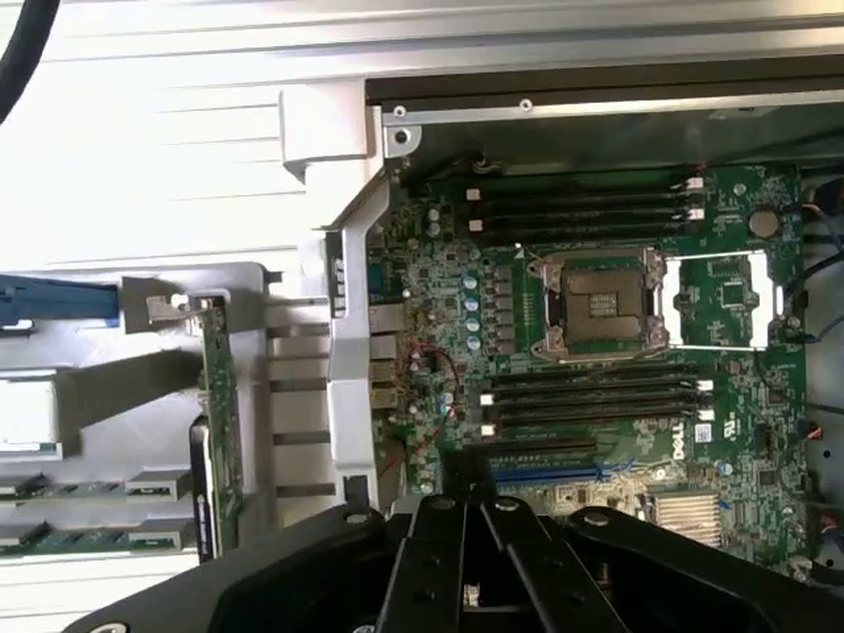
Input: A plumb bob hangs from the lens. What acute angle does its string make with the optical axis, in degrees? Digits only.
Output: 2
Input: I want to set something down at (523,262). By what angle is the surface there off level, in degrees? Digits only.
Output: 1
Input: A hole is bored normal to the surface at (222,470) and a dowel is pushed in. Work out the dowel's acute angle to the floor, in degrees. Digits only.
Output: 3
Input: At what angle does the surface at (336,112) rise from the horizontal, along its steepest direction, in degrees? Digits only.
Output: 3
